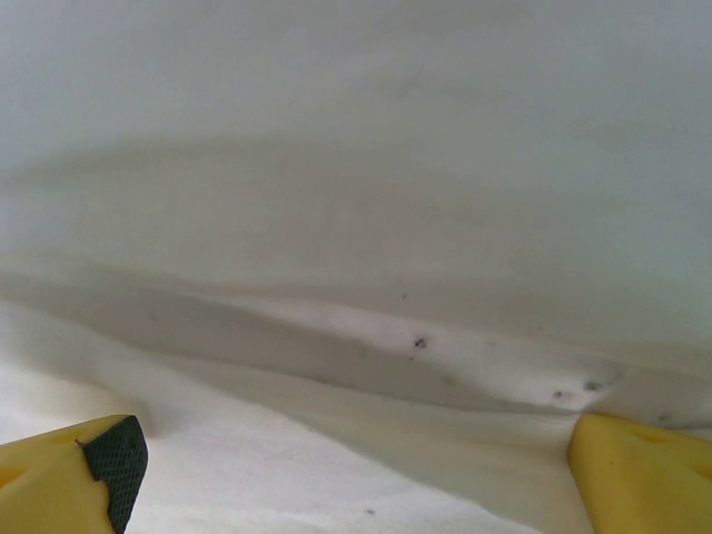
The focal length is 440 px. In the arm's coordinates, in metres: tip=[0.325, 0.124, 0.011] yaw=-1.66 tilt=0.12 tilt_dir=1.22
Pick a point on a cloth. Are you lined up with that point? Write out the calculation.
Cloth: at (357, 244)
Spot straight below the gripper: (359, 433)
Error right in the picture ≈ 0.000 m
Error up in the picture ≈ 0.044 m
Picture right, in the arm's axes = (cos(yaw), sin(yaw)) = (cos(-1.66), sin(-1.66)) = (-0.089, -0.996)
Picture up, in the arm's axes = (-sin(yaw), cos(yaw)) = (0.996, -0.089)
Move = error right × picture right + error up × picture up = 0.000 × (-0.089, -0.996) + 0.044 × (0.996, -0.089) = (0.044, -0.004) m
Goal = tip + move = (0.325, 0.124) + (0.044, -0.004) = (0.369, 0.120) m
Distance to move = √(0.044² + (-0.004)²) = 0.044 m
Lined up (within 0.02 m)? 0.044 ≥ 0.02, so no
